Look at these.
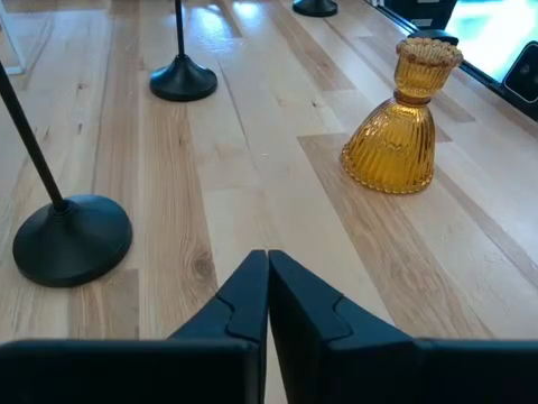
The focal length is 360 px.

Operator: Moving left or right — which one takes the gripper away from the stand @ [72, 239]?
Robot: right
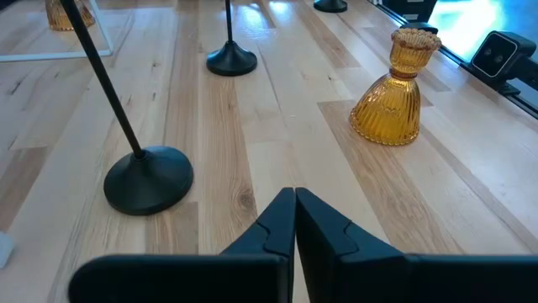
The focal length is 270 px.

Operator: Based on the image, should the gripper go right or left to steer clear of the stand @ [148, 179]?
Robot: right
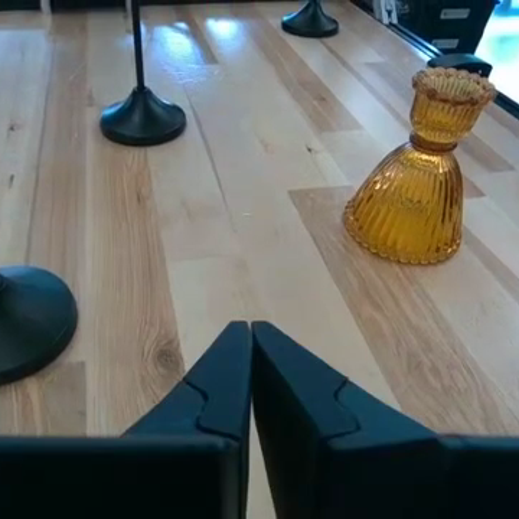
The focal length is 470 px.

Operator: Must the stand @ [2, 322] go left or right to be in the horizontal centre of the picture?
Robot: right
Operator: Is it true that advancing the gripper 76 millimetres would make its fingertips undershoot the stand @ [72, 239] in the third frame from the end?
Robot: yes
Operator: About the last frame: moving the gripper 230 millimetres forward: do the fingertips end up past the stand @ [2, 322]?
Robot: yes
